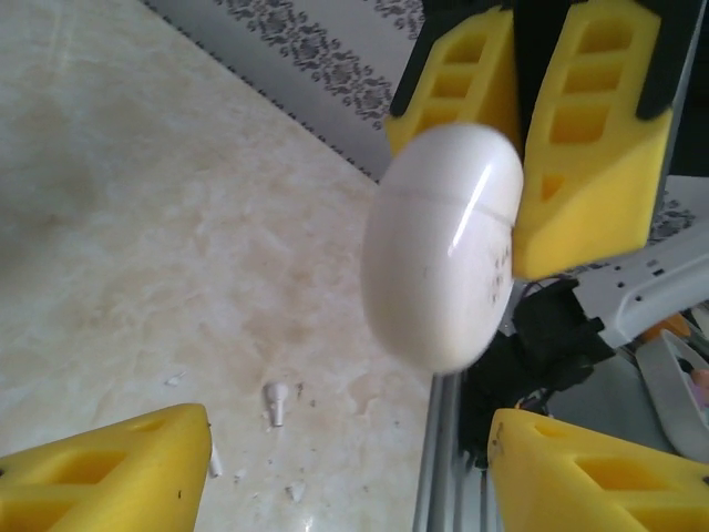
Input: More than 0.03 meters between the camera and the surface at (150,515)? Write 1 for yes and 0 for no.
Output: 1
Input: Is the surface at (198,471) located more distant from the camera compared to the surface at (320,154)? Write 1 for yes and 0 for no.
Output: 0
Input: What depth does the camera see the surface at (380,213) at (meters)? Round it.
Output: 0.08
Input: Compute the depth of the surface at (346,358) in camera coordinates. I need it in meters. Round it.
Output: 0.41
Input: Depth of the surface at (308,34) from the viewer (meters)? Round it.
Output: 0.63
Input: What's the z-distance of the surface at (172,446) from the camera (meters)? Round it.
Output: 0.07
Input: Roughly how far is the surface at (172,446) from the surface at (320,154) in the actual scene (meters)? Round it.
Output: 0.57
